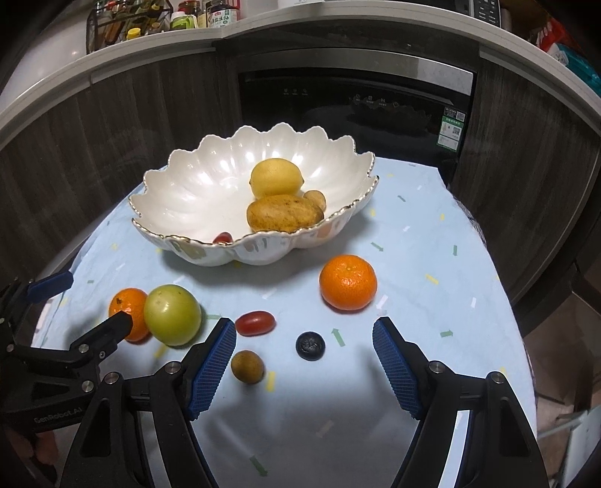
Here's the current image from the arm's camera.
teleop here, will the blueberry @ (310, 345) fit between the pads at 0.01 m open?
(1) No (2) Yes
(1) No
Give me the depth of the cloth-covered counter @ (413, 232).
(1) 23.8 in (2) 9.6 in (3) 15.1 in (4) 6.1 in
(2) 9.6 in
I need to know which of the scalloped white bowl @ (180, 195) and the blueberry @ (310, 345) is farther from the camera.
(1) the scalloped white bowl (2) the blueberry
(1) the scalloped white bowl
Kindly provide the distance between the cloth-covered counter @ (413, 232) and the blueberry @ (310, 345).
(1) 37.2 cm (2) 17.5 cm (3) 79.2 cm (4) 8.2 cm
(2) 17.5 cm
